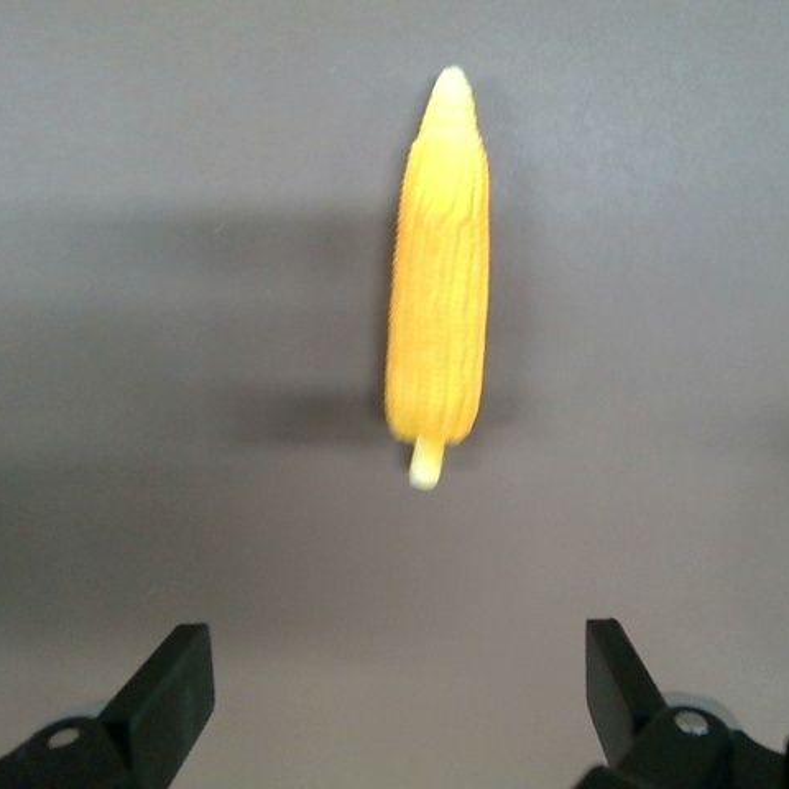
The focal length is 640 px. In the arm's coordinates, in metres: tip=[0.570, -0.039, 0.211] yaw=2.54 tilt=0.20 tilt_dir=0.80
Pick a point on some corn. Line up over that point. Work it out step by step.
Corn: pixel (441, 272)
Going straight down, the gripper lands at: (428, 416)
Offset right in the picture ≈ 0.007 m
Offset up in the picture ≈ 0.071 m
Picture right, in the arm's axes = (cos(yaw), sin(yaw)) = (cos(2.54), sin(2.54)) = (-0.824, 0.566)
Picture up, in the arm's axes = (-sin(yaw), cos(yaw)) = (-0.566, -0.824)
Move = offset right × picture right + offset up × picture up = 0.007 × (-0.824, 0.566) + 0.071 × (-0.566, -0.824) = (-0.046, -0.055) m
Target = tip + move = (0.570, -0.039) + (-0.046, -0.055) = (0.524, -0.094) m
Length of the move = √((-0.046)² + (-0.055)²) = 0.072 m
Lined up before moving (within 0.02 m)? 0.072 ≥ 0.02, so no
